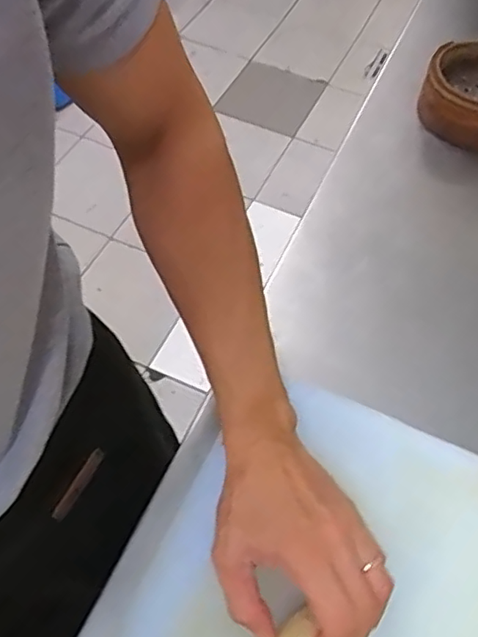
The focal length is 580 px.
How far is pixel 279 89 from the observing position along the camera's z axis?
2.073 metres

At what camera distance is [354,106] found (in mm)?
1936

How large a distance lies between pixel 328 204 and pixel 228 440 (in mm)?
378

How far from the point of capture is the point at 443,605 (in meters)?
0.413

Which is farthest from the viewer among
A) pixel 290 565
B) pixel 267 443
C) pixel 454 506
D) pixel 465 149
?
pixel 465 149

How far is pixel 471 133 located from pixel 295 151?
4.472ft

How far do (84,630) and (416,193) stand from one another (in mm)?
537

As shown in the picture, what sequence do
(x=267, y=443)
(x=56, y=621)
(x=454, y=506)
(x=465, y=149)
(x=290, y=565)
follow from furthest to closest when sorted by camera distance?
(x=465, y=149)
(x=56, y=621)
(x=454, y=506)
(x=267, y=443)
(x=290, y=565)

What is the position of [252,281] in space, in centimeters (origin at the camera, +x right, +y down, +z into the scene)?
(1.1, -2.8, 41.7)

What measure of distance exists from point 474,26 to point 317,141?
97.8 cm

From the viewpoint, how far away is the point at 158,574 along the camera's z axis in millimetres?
475

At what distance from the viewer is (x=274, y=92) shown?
2073 mm

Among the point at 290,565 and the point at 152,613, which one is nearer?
the point at 290,565

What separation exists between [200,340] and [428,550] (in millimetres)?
230

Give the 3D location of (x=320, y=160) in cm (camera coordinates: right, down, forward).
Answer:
(27.9, -53.8, 191.9)

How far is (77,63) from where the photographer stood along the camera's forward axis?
0.299 metres

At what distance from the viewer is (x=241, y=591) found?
382 mm

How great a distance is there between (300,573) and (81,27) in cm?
31.6

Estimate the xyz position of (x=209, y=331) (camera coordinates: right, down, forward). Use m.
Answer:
(-0.019, 0.008, 0.408)

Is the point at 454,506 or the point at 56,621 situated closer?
the point at 454,506

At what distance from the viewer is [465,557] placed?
421 mm

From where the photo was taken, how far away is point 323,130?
1.907m

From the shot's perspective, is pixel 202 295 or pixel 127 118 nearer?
pixel 127 118
